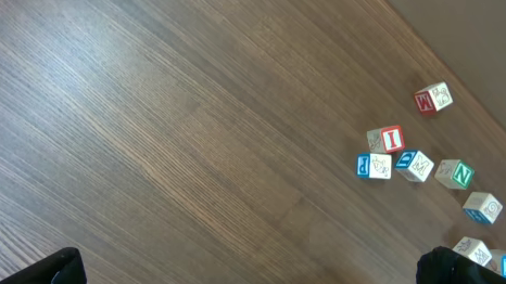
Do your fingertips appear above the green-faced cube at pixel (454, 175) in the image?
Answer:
No
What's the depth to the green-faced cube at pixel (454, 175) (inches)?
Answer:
Approx. 18.2 inches
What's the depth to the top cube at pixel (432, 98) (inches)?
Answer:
Approx. 18.1 inches
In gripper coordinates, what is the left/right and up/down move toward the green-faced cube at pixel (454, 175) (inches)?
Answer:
10.2 inches to the right, then 6.7 inches down
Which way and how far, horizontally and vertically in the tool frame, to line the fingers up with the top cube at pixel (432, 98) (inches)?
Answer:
9.0 inches to the right, then 3.1 inches down
